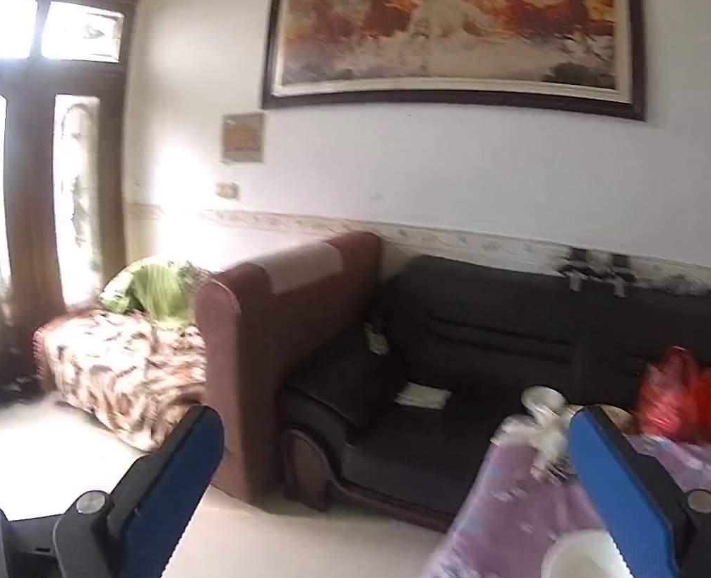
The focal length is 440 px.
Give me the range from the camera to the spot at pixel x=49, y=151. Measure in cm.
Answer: 223.0 cm
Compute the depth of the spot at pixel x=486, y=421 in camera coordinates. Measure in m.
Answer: 1.477 m
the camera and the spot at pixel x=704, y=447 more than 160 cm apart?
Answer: no
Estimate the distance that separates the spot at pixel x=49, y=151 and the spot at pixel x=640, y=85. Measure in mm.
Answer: 3316 mm
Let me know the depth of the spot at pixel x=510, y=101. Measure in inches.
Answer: 65.7 in
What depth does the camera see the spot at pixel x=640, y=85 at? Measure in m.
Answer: 1.383 m
